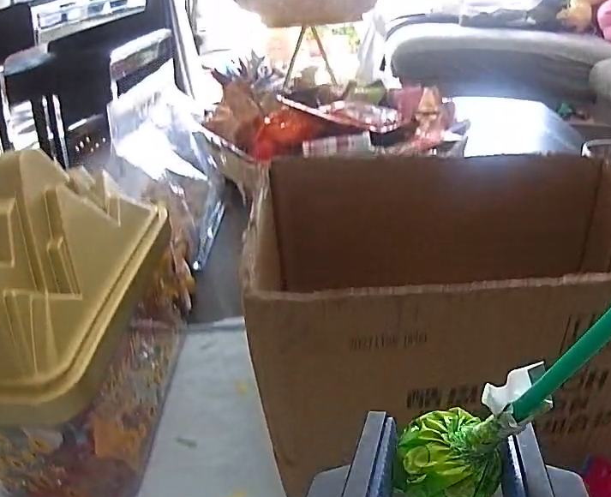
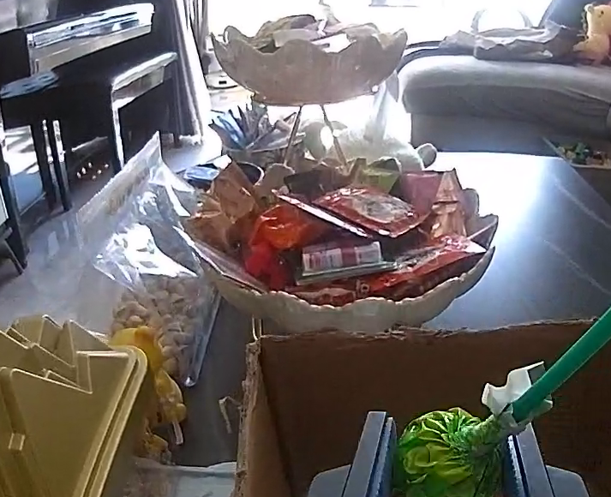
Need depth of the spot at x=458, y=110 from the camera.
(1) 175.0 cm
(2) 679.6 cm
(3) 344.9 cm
1
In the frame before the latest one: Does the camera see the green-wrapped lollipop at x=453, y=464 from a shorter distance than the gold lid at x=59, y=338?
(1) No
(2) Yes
2
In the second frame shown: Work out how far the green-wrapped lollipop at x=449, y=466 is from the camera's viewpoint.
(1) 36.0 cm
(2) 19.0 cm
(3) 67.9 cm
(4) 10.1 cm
4
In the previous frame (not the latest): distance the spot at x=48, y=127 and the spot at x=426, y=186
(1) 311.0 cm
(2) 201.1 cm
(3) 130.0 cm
2
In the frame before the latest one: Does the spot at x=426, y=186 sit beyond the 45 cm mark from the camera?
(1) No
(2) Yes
1
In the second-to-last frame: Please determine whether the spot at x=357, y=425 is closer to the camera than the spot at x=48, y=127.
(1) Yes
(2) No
1
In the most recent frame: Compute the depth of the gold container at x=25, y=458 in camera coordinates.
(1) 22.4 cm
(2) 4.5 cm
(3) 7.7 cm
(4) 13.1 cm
1
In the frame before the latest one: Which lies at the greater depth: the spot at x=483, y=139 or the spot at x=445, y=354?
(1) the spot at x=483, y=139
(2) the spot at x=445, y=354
1
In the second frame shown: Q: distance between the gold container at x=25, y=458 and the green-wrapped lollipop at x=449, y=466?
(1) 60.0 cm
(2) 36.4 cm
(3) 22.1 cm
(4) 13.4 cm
3
